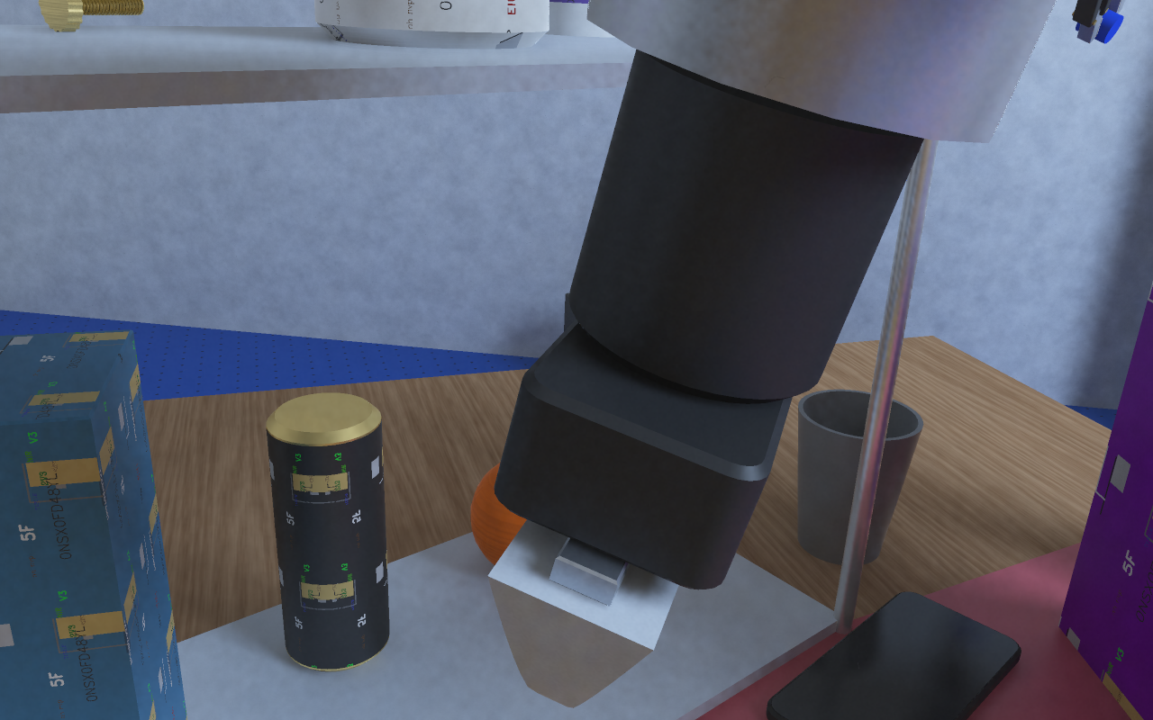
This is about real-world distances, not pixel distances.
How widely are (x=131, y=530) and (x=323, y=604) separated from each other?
158 millimetres

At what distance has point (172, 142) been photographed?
2.885 metres

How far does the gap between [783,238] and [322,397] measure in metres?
0.349

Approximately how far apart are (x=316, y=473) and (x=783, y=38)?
347 millimetres

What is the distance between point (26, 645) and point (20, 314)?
10.904ft

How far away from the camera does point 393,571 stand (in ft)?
1.840

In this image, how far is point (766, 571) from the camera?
577 mm

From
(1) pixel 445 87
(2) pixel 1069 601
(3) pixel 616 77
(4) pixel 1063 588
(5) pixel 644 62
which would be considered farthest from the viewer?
(4) pixel 1063 588

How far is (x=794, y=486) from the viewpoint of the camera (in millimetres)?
697

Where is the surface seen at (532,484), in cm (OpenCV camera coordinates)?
(-0.8, 2.2, 17.0)

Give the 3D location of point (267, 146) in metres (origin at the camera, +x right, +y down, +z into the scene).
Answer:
(-0.929, -0.642, 2.847)

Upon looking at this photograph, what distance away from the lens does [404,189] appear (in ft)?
9.305

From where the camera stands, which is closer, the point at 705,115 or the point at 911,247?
the point at 705,115

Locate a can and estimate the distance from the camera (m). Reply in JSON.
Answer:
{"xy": [330, 528], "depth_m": 0.444}

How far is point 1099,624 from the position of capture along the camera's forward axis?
1.670 ft

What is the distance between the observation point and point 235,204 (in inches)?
115.32

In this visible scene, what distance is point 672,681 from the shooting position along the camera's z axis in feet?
1.580
